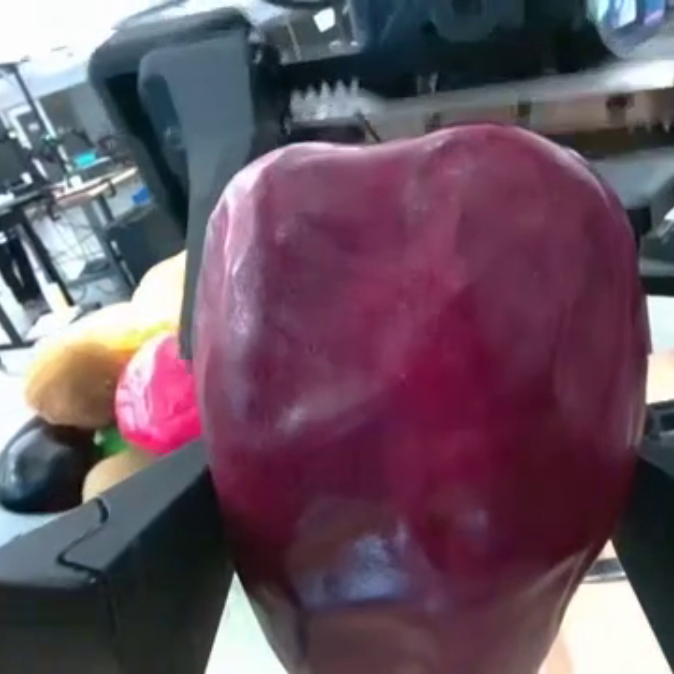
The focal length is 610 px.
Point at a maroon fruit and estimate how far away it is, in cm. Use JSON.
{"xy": [422, 352], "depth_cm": 6.3}
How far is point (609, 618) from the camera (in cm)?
40.4
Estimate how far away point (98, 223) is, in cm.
421.9
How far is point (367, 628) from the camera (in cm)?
7.0
